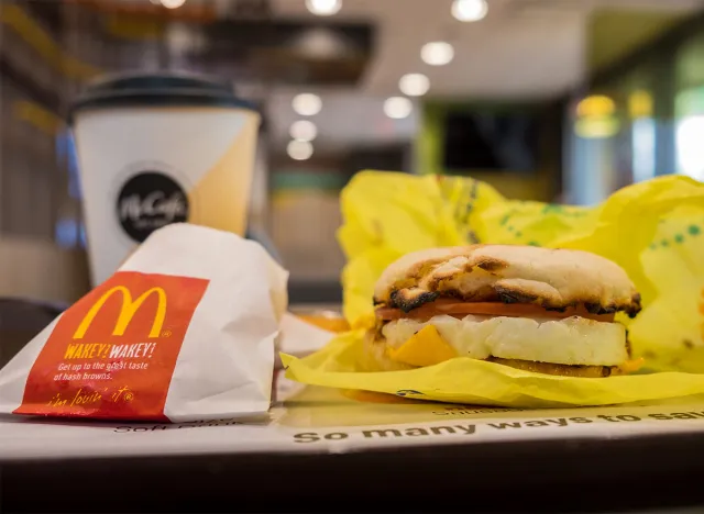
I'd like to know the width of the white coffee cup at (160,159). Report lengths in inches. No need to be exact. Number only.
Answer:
4
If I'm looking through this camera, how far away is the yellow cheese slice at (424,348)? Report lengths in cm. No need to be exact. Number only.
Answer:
38
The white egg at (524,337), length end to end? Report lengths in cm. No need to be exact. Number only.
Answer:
9
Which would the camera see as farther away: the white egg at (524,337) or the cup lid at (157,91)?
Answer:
cup lid
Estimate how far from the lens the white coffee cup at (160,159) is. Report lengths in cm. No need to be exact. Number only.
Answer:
48
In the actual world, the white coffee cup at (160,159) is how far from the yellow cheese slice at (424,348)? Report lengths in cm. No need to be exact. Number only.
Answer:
17
